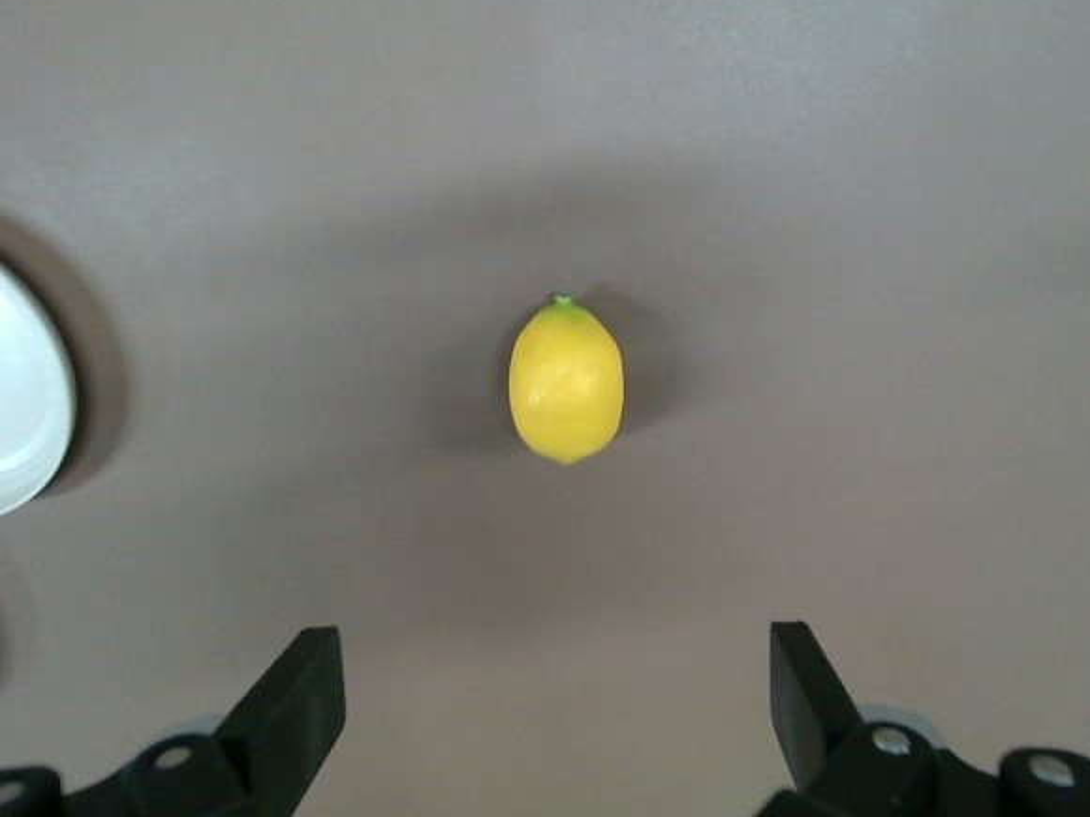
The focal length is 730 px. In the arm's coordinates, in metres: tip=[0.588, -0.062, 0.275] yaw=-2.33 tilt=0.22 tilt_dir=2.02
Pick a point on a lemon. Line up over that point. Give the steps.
Lemon: pixel (566, 365)
Spot straight below the gripper: (614, 344)
Offset right in the image: about -0.023 m
Offset up in the image: about -0.005 m
Image right, in the arm's axes = (cos(yaw), sin(yaw)) = (cos(-2.33), sin(-2.33)) = (-0.688, -0.725)
Image up, in the arm's axes = (-sin(yaw), cos(yaw)) = (0.725, -0.688)
Move = offset right * image right + offset up * image up = -0.023 * (-0.688, -0.725) + (-0.005) * (0.725, -0.688) = (0.012, 0.020) m
New position = tip + move = (0.588, -0.062) + (0.012, 0.020) = (0.600, -0.042) m
Distance to move = sqrt(0.012^2 + 0.020^2) = 0.023 m
Lined up already (within 0.02 m)? 0.023 >= 0.02, so no
